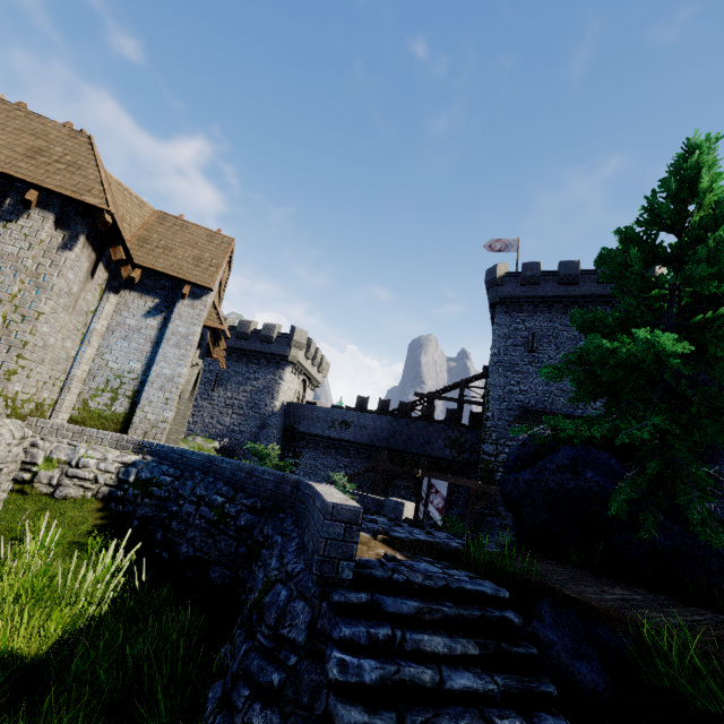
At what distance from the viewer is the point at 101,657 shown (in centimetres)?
450

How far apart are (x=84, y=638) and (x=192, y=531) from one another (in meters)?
2.56

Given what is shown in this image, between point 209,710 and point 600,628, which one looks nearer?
point 209,710

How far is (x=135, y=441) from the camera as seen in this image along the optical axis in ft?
32.1

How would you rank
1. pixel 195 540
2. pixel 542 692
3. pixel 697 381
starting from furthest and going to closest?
pixel 697 381 > pixel 195 540 > pixel 542 692

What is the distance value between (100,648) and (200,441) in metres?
18.4

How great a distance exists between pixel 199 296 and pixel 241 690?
11672 mm

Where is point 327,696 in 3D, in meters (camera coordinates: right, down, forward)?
(-0.32, 3.10, 3.35)

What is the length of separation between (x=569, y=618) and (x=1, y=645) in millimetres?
6620

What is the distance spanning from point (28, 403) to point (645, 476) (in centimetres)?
1366

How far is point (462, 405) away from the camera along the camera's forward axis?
105 feet

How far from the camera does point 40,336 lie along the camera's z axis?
8.74 metres

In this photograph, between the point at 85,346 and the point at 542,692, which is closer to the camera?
the point at 542,692

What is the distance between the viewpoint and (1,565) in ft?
21.0

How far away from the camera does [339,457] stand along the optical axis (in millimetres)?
31453

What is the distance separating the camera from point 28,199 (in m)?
8.35

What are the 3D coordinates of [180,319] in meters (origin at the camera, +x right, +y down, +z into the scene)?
(-6.18, -1.44, 12.33)

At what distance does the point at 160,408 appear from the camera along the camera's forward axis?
11.6m

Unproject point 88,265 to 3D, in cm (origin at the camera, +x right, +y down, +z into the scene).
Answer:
(-762, -270, 1009)

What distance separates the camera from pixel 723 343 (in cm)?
686

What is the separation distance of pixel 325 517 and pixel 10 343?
897 cm

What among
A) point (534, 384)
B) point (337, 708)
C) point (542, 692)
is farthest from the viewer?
point (534, 384)

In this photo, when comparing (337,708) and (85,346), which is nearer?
(337,708)
